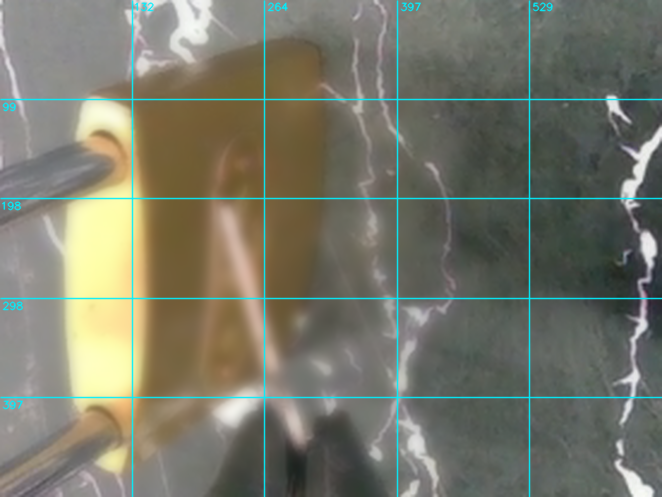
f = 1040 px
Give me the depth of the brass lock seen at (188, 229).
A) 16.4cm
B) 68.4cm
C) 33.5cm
A
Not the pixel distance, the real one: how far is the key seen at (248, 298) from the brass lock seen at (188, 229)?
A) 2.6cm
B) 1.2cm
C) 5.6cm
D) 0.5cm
A
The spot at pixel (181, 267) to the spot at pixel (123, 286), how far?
1.0cm
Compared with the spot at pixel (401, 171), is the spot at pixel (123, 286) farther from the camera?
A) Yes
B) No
B
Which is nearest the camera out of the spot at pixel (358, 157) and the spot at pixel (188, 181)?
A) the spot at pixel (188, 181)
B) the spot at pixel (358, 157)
A
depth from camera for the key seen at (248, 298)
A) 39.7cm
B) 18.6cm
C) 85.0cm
B
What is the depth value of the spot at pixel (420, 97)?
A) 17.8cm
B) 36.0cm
A
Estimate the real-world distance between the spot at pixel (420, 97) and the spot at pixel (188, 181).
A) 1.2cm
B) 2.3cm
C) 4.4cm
C
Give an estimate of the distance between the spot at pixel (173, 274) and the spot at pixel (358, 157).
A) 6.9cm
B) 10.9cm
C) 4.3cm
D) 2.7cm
C
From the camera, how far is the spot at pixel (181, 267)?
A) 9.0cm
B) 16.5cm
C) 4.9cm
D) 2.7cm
B
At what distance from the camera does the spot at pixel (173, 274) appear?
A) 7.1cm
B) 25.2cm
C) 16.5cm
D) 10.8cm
C
